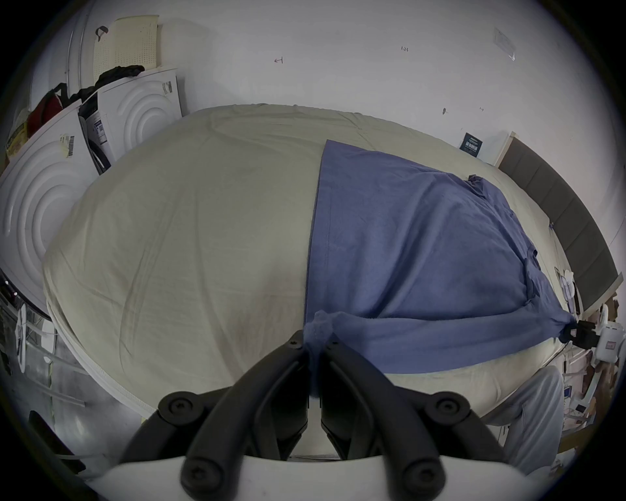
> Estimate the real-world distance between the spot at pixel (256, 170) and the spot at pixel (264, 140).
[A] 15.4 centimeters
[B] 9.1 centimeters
A
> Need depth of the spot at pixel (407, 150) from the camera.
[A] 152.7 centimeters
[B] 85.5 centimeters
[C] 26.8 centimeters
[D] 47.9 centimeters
D
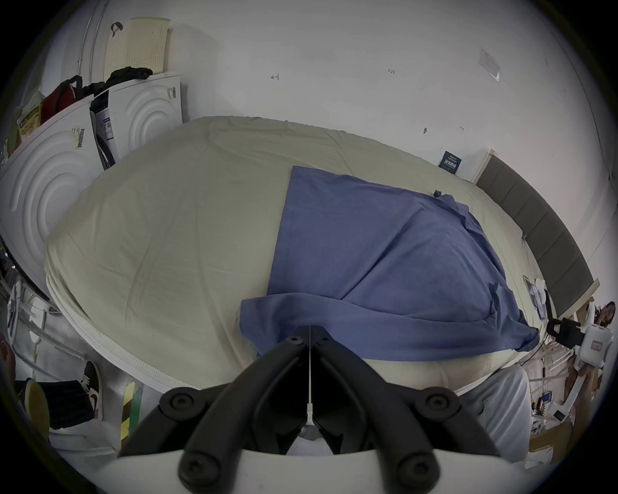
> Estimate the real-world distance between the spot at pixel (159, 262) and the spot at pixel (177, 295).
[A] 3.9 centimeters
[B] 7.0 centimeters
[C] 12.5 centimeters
B
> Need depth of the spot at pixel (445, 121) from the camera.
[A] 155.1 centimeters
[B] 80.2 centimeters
B
